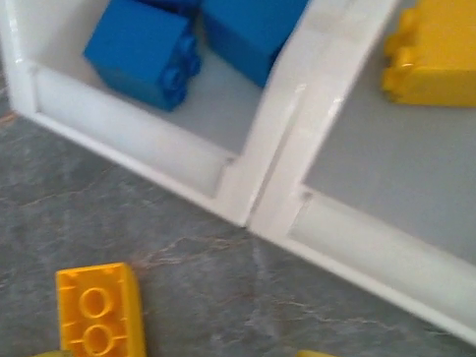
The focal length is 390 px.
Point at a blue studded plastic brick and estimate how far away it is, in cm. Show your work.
Pixel: (141, 48)
Endpoints: (96, 26), (194, 75)
Size in pixels = √((194 - 96)² + (75 - 26)²) = 110 px
True size ≈ 4.9 cm
Distance = focal length × true size / size in pixels = 390 × 4.9 / 110 = 17.4 cm
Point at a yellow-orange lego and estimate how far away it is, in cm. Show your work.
Pixel: (98, 296)
Endpoints: (61, 346), (143, 338)
Size in pixels = √((143 - 61)² + (346 - 338)²) = 82 px
True size ≈ 3.6 cm
Distance = focal length × true size / size in pixels = 390 × 3.6 / 82 = 17.1 cm
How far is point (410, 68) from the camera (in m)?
0.15
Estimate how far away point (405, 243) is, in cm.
12.6
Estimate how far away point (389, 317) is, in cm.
16.6
